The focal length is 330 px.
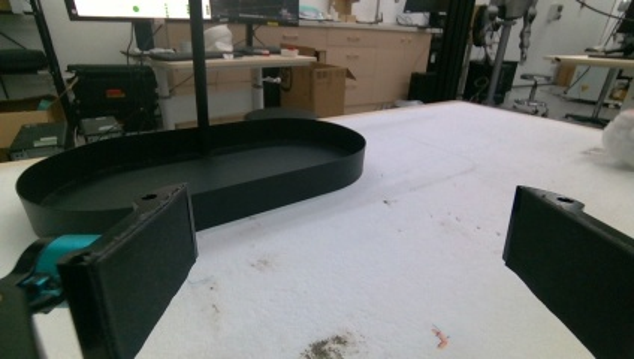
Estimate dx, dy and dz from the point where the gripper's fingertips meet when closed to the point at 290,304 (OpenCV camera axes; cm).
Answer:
(-2.4, 6.1, 6.3)

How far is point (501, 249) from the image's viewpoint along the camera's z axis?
0.227 meters

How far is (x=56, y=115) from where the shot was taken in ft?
6.665

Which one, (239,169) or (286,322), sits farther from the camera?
(239,169)

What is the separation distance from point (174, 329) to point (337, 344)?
0.263ft

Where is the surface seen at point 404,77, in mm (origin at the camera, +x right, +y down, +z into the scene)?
(890, -1047, 3310)

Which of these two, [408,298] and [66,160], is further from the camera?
[66,160]

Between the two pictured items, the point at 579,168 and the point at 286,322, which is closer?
the point at 286,322

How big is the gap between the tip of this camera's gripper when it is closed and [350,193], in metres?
0.185

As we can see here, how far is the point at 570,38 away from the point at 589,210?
14.484ft

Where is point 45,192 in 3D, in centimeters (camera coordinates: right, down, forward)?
(-22.9, 1.1, 27.1)

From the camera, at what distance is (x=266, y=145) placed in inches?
15.64

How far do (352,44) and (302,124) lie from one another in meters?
2.710

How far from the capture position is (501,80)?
3.439 m

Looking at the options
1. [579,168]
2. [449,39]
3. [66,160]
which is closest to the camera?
[66,160]

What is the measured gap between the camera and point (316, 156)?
14.90 inches

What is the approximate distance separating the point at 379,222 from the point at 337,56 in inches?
110.66

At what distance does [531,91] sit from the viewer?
3.494 meters

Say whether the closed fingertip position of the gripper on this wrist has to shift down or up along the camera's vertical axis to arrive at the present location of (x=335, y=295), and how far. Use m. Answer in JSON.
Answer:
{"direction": "down", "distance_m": 0.058}

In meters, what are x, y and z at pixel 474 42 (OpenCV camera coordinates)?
(1.536, -1.336, 3.145)

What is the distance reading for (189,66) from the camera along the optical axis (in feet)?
4.210

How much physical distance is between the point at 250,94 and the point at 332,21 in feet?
3.776

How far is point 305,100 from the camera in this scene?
2452 millimetres

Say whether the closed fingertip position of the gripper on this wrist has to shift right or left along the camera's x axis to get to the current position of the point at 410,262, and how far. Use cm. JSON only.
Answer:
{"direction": "right", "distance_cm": 5.1}

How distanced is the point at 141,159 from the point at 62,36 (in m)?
2.839

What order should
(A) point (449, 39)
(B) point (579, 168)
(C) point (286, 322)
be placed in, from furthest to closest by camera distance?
(A) point (449, 39)
(B) point (579, 168)
(C) point (286, 322)

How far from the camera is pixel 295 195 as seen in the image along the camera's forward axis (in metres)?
0.273
